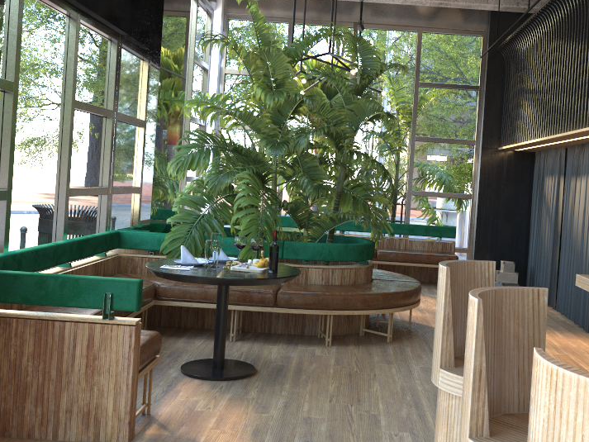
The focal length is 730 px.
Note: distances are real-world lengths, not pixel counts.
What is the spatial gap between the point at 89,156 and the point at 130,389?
3.09 meters

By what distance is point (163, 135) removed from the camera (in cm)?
712

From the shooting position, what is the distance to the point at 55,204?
5.86m

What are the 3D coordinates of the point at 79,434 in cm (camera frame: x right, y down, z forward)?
(-109, 110, 394)

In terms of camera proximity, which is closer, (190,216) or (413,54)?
(190,216)

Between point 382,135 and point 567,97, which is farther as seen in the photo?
point 382,135

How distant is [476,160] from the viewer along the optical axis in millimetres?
10729

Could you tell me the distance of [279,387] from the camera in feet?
16.6

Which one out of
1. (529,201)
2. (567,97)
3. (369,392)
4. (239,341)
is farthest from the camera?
(529,201)

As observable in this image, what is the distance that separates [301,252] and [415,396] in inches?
82.2

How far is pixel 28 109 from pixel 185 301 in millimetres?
2039

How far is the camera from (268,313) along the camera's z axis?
6.75m

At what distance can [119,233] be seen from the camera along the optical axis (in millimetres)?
6812

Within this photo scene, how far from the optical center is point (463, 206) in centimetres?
1085

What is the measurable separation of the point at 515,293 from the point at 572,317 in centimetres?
629

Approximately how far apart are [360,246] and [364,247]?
0.21 ft

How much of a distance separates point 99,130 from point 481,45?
6.31m

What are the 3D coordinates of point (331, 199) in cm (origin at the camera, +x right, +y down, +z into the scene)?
(41, -23, 796)

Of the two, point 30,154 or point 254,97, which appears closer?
point 30,154

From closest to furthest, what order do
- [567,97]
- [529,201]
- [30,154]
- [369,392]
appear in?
1. [369,392]
2. [30,154]
3. [567,97]
4. [529,201]

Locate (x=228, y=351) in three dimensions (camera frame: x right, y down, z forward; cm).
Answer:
(-52, 104, 600)

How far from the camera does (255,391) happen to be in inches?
195

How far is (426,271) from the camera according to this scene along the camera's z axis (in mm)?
10767
